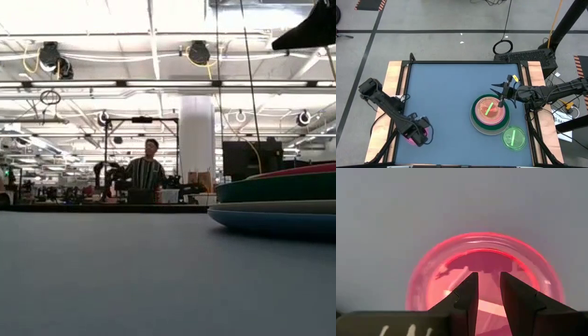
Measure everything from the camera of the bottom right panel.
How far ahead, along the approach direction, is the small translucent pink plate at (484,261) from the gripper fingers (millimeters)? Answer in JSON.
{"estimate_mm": 53}
